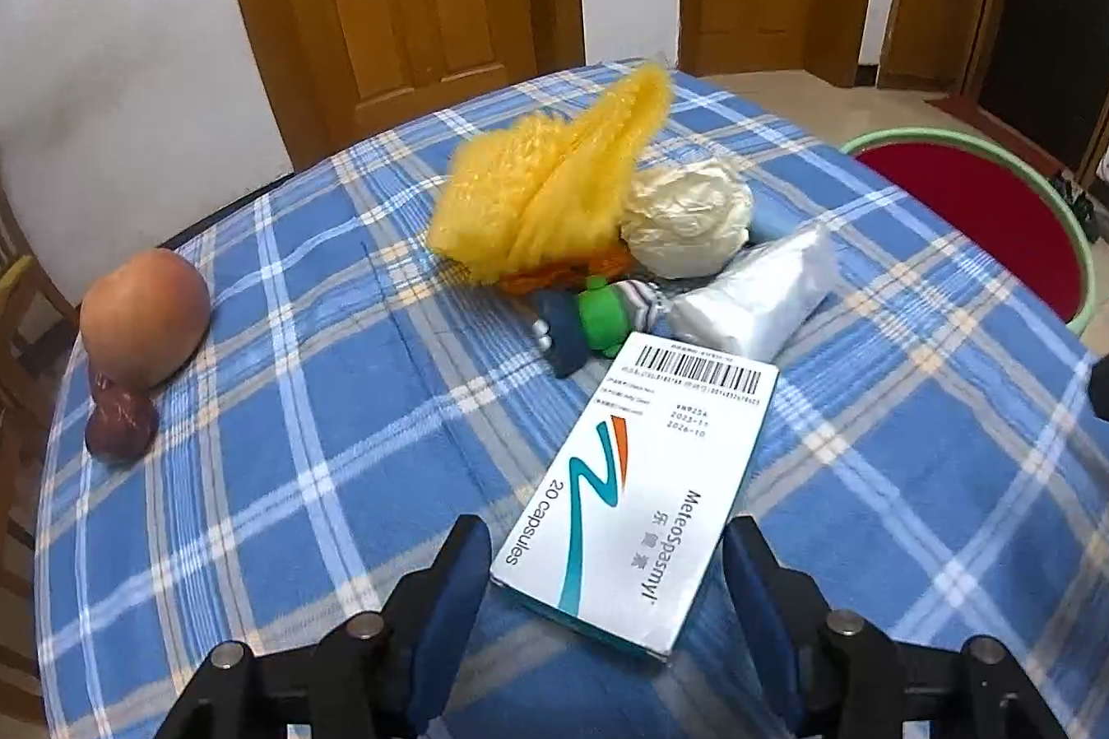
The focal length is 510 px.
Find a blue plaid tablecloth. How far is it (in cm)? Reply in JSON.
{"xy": [331, 445], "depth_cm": 16.4}
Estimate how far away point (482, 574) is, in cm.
10.9
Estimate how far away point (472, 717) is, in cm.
11.2
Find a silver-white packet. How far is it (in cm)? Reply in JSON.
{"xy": [758, 301], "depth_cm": 16.4}
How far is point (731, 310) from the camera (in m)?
0.161
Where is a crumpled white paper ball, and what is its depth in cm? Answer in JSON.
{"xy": [689, 219], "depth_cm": 16.3}
